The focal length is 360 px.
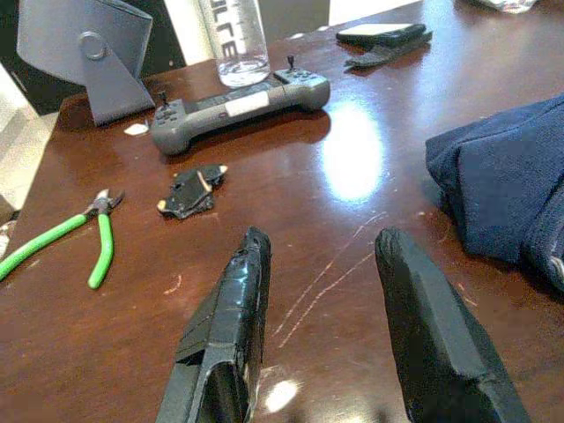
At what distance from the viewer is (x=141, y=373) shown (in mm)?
212

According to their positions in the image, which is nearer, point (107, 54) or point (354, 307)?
point (354, 307)

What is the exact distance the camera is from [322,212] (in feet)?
0.944

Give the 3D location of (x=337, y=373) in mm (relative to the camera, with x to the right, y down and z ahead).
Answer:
(27, 89, 196)

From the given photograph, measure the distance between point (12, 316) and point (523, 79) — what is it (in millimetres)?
525

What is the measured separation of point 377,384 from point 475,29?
53.3 cm

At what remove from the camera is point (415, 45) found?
0.498 meters

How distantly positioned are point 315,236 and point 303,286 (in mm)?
45

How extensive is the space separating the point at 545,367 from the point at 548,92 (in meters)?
0.300

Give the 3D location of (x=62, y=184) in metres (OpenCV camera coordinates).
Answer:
(-0.242, -0.029, 0.383)

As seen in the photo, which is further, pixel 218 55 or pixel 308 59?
pixel 308 59

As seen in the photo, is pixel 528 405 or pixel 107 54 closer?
pixel 528 405

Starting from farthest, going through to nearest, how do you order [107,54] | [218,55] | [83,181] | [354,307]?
[218,55] > [107,54] > [83,181] > [354,307]

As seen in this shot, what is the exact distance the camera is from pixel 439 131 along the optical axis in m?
0.346

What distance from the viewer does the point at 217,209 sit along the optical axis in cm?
31.2

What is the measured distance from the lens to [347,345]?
20.6 centimetres

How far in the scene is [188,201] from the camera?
312mm

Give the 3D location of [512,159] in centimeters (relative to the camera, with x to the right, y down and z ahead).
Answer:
(13.5, -3.1, 21.5)

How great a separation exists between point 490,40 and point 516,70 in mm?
103

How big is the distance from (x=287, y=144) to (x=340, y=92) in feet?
0.398

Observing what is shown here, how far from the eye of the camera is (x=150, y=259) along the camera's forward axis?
11.00 inches

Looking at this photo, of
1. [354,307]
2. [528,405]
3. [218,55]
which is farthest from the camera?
[218,55]

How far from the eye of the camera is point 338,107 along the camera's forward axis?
0.416 m
